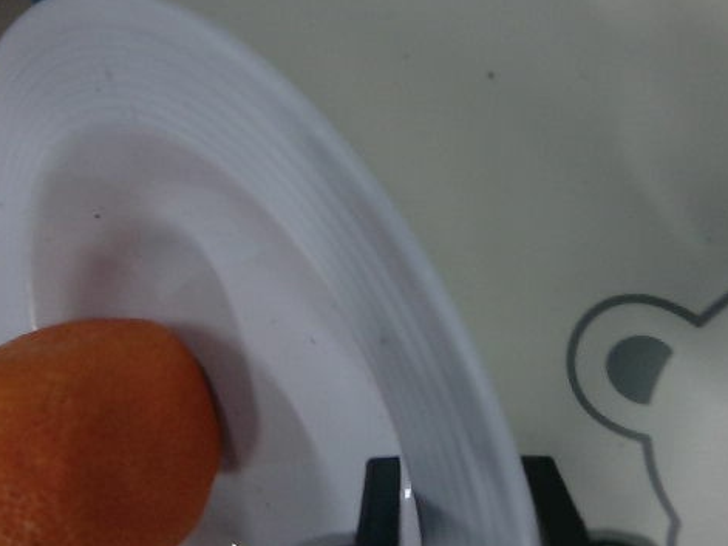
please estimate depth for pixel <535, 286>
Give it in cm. 17.1 centimeters
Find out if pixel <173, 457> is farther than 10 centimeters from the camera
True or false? true
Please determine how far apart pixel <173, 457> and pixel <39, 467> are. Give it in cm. 3.7 centimeters
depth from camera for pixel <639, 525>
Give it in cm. 17.4 centimeters
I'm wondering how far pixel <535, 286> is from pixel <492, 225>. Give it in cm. 1.8 centimeters
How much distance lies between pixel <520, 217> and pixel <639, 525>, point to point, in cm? 8.0 centimeters
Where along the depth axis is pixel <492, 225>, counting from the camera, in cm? 17.3 centimeters
